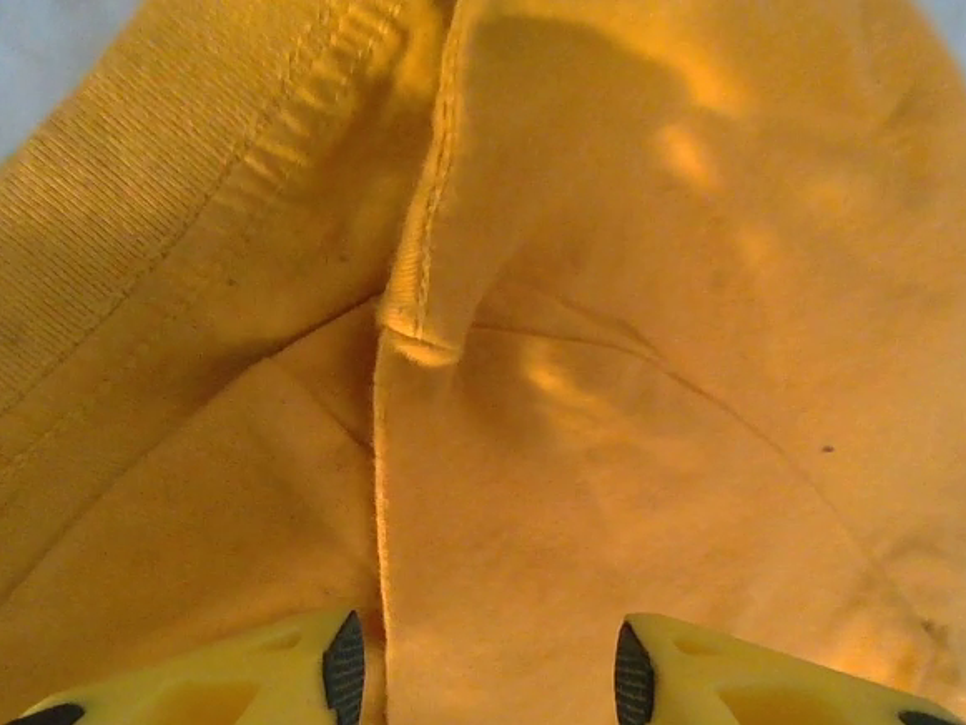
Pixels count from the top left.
Query: What is the Euclidean distance from the gripper fingertips to the flat orange cloth at (629, 335)? Answer in cm.
Result: roughly 6.3 centimetres
